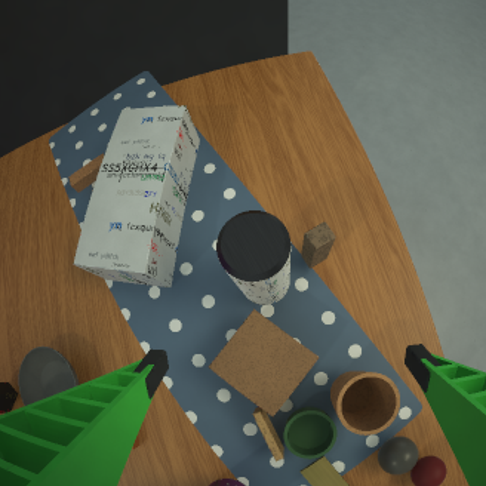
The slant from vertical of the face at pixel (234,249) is 90 deg.
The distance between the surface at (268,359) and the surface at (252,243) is 116 mm.
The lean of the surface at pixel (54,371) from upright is 89 deg.
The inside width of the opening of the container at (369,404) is 48 mm.
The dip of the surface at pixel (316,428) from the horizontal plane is 0 deg.
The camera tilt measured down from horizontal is 70 deg.
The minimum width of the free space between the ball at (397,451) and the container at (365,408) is 37 mm.
